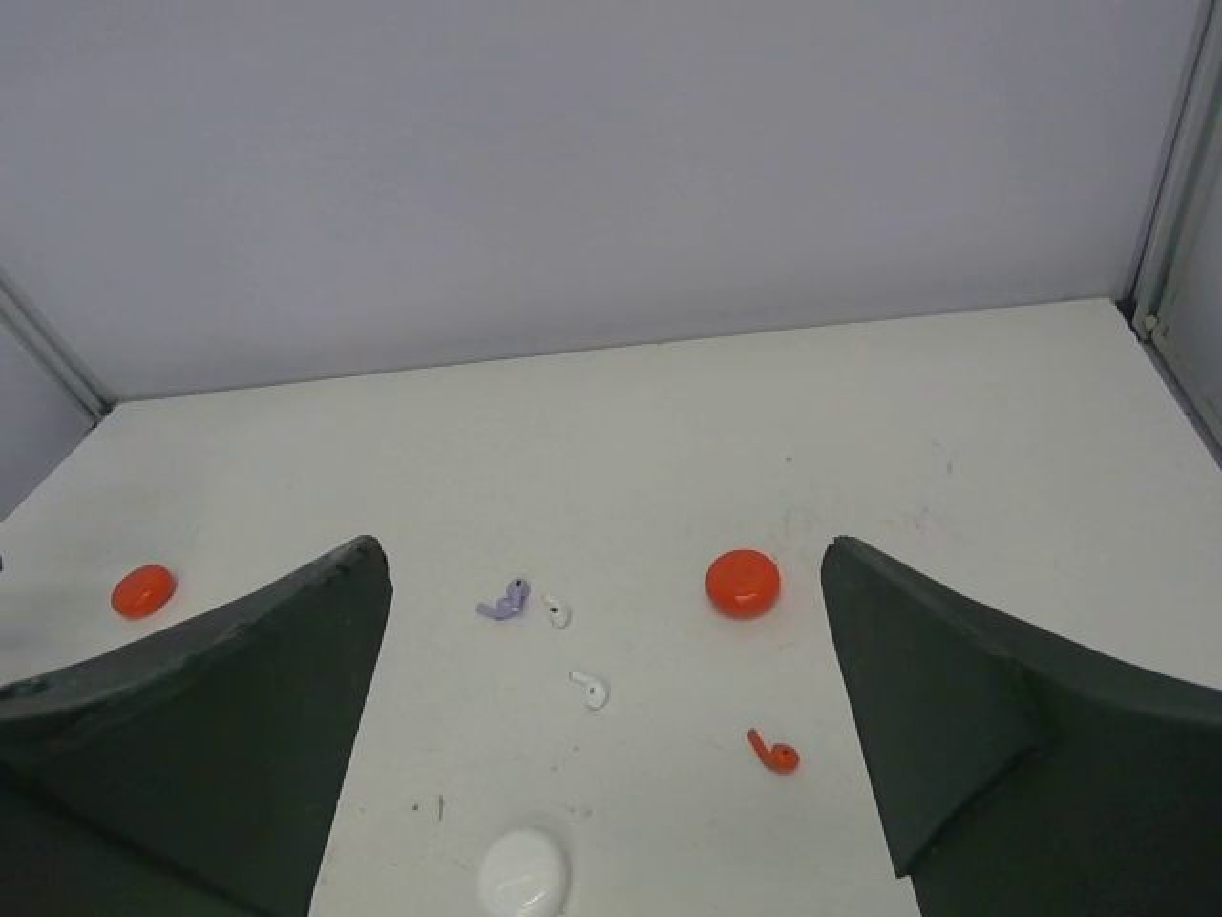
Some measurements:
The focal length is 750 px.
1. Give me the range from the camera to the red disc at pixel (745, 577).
It's roughly 48.4 centimeters from the lens.
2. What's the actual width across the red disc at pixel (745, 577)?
Best guess: 4.7 centimeters.
